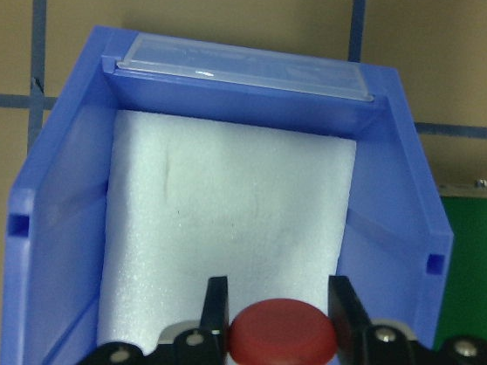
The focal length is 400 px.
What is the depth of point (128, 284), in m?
0.285
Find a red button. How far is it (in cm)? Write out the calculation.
Position in the image: (277, 332)
Endpoints: (229, 331), (334, 331)
Apparent span = 334 - 229 = 105 px
Real span ≈ 3.6 cm
Depth = focal length · real span / apparent span = 400 · 3.6 / 105 = 13.7 cm
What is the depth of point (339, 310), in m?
0.136
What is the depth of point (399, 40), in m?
0.324
